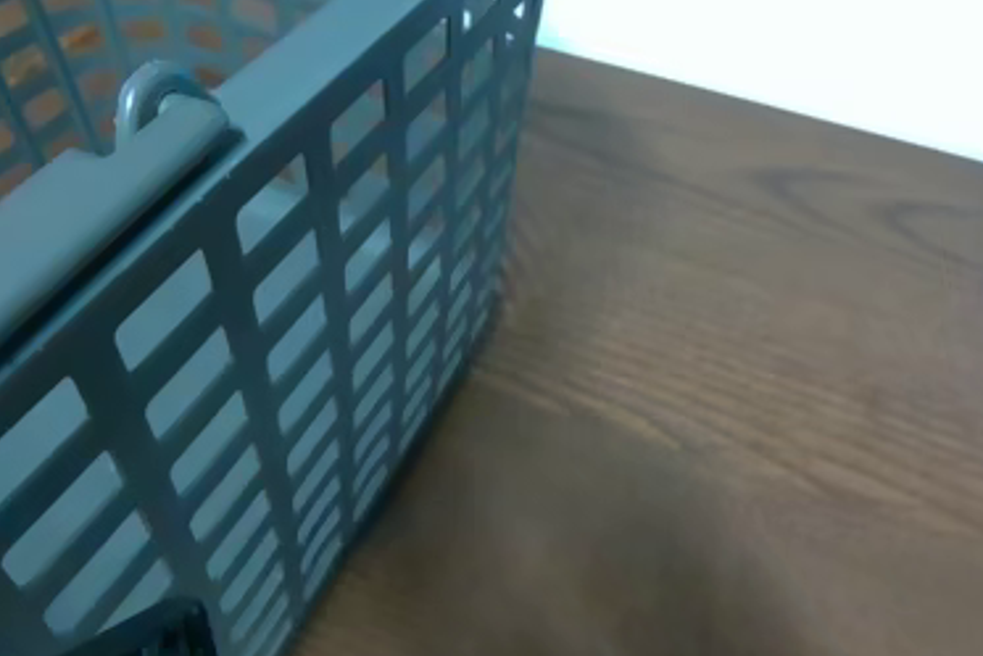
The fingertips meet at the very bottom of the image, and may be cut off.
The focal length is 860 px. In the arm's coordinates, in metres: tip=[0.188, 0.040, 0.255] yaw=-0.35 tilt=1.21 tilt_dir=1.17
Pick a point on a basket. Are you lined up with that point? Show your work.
Basket: at (93, 422)
Spot straight below the gripper: below the picture
Error right in the picture ≈ -0.087 m
Error up in the picture ≈ 0.052 m
Picture right, in the arm's axes = (cos(yaw), sin(yaw)) = (cos(-0.35), sin(-0.35)) = (0.939, -0.343)
Picture up, in the arm's axes = (-sin(yaw), cos(yaw)) = (0.343, 0.939)
Move = error right × picture right + error up × picture up = -0.087 × (0.939, -0.343) + 0.052 × (0.343, 0.939) = (-0.064, 0.079) m
Goal = tip + move = (0.188, 0.040) + (-0.064, 0.079) = (0.124, 0.119) m
Length of the move = √((-0.064)² + 0.079²) = 0.102 m
Lined up (within 0.02 m)? 0.102 ≥ 0.02, so no
